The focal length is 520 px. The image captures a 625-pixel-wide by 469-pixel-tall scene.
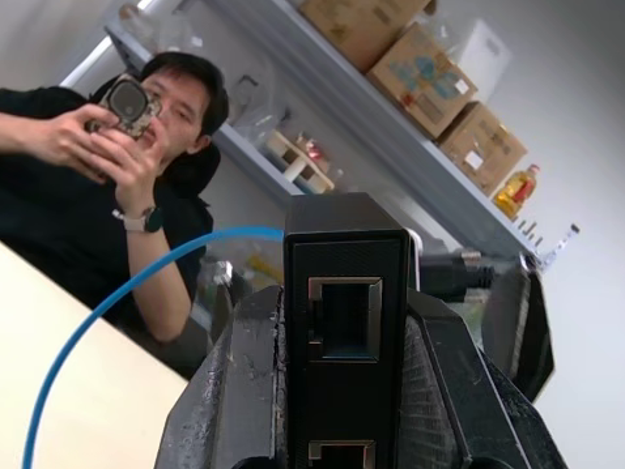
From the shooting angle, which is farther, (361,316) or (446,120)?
(446,120)

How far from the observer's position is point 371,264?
3.23 inches

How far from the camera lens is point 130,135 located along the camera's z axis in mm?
790

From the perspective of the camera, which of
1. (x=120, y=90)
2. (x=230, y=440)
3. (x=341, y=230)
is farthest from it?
(x=120, y=90)

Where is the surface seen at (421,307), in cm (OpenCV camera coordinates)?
(1.8, 1.2, 8.7)

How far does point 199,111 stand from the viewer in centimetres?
107.4

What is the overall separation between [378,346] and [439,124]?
1.69m

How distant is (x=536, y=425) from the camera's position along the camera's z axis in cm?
6.5

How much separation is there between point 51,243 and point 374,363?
0.92 meters

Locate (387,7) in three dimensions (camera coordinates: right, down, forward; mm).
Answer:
(228, -695, 1629)

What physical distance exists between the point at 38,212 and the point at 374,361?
941mm

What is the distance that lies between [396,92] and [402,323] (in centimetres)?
165.8

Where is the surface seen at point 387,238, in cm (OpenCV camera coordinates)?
(1.2, 0.1, 8.2)

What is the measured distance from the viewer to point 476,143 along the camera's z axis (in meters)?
1.73

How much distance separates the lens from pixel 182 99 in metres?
1.04

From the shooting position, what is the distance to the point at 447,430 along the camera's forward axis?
6.2 cm

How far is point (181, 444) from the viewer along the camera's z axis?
6.1 cm

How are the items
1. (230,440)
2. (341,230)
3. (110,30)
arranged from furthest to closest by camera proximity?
(110,30), (341,230), (230,440)

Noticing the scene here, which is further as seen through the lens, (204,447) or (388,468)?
(388,468)

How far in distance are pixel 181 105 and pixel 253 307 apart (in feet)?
3.36

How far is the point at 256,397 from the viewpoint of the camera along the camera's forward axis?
0.209ft
